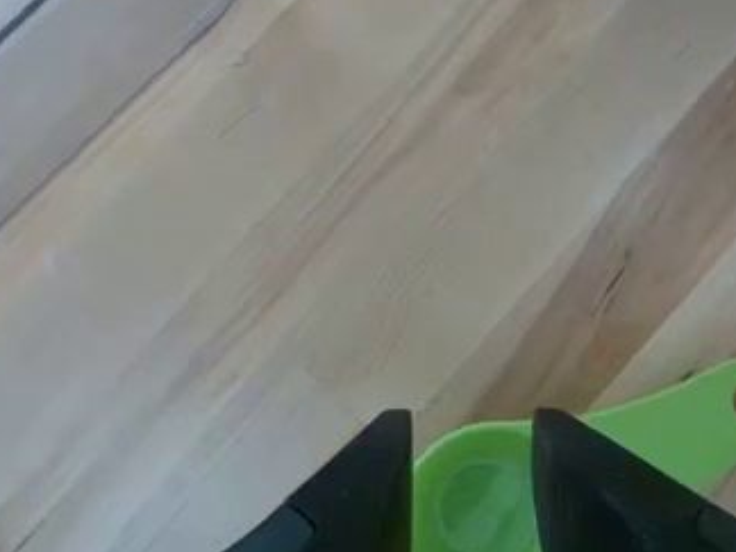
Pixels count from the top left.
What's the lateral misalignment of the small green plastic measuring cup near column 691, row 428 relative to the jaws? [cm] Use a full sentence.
Seen from the wrist camera, the small green plastic measuring cup near column 691, row 428 is offset from the fingertips by 8.0 centimeters to the right.
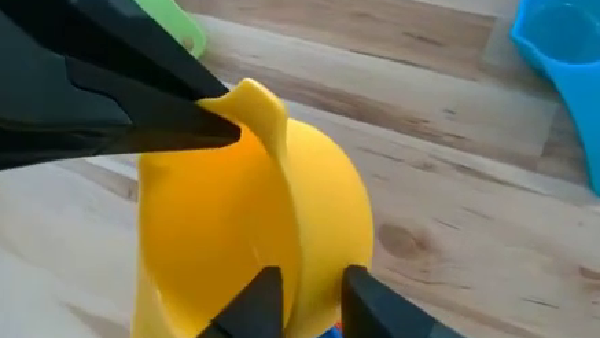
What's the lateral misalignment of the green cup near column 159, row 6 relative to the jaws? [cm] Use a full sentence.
Seen from the wrist camera, the green cup near column 159, row 6 is offset from the fingertips by 8.8 centimeters to the left.
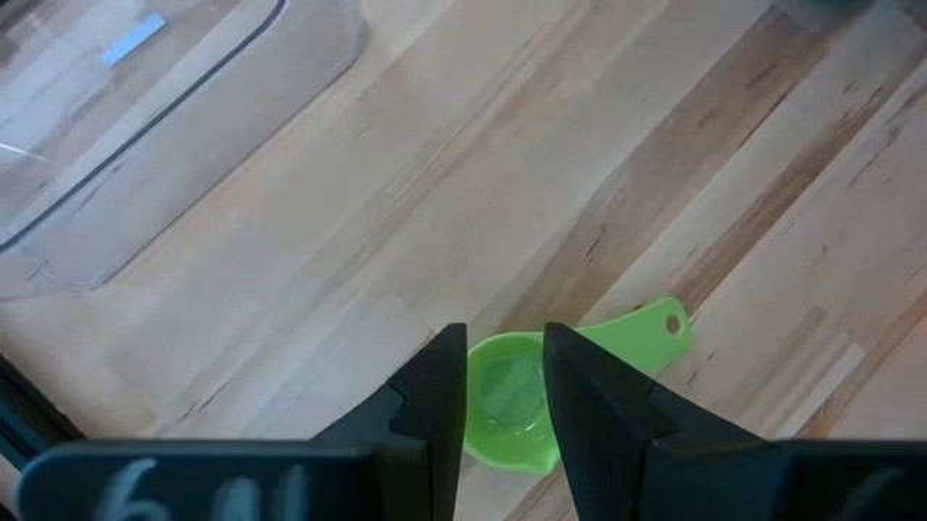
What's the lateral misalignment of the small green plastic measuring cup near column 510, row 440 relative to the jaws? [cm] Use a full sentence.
Seen from the wrist camera, the small green plastic measuring cup near column 510, row 440 is offset from the fingertips by 1.3 centimeters to the right.
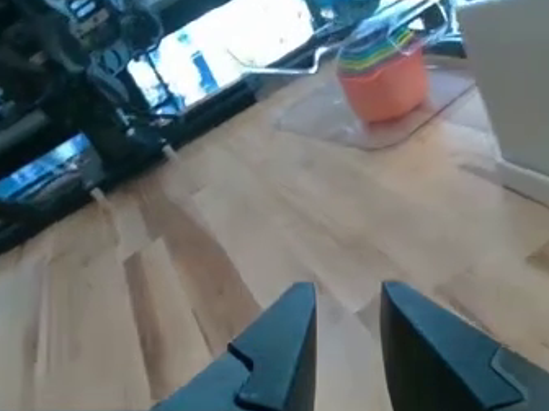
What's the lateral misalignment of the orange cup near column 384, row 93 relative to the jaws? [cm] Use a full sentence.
Seen from the wrist camera, the orange cup near column 384, row 93 is offset from the fingertips by 6.4 centimeters to the right.
